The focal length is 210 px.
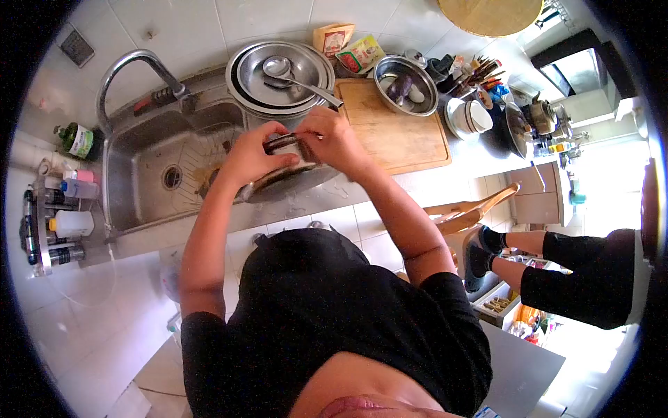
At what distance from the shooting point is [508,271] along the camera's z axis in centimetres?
63.0

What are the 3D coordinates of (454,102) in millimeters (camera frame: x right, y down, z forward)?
(503, -457, 666)

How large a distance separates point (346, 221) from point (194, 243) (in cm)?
121.4

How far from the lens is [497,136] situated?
87.2cm

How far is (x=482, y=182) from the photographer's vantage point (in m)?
1.75

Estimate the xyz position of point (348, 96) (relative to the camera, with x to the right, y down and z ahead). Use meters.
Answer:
(0.054, -0.359, 0.572)

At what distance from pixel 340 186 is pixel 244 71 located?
0.45 m

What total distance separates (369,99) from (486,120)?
51.0 cm

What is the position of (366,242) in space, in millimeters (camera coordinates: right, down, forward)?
(257, 193, 1496)

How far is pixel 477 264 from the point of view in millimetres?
847

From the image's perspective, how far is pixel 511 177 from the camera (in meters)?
1.80

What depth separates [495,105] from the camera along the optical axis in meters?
0.79

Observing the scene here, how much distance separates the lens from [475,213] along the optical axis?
0.64 m

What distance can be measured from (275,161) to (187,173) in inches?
23.99

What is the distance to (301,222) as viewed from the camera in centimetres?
140.4

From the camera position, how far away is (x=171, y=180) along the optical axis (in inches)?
25.92

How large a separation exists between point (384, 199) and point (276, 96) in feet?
1.54

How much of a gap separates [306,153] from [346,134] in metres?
0.10
